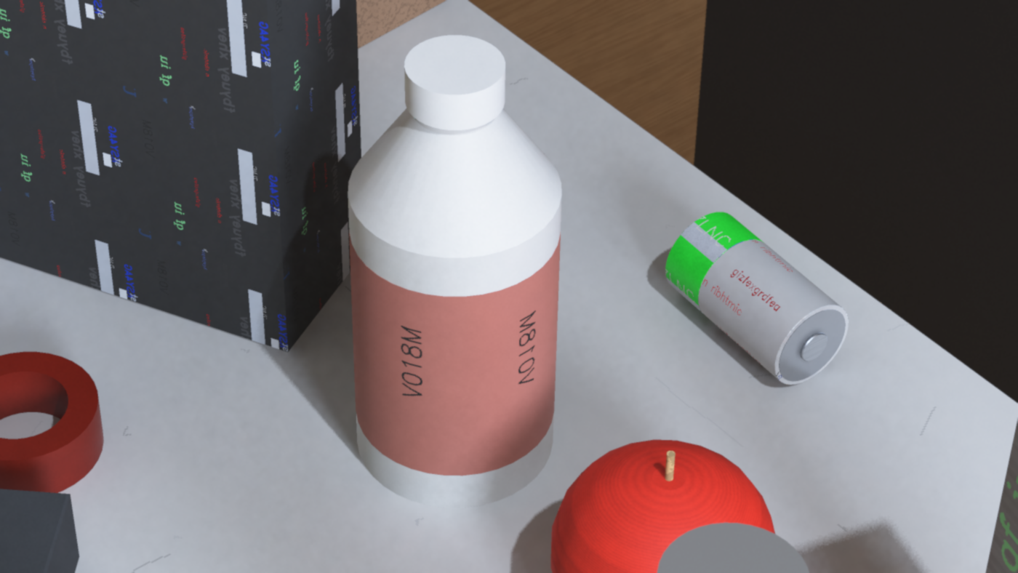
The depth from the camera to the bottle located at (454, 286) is 0.750 m.
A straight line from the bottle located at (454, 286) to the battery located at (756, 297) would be 0.142 m long.
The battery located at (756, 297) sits 0.849 m from the camera.
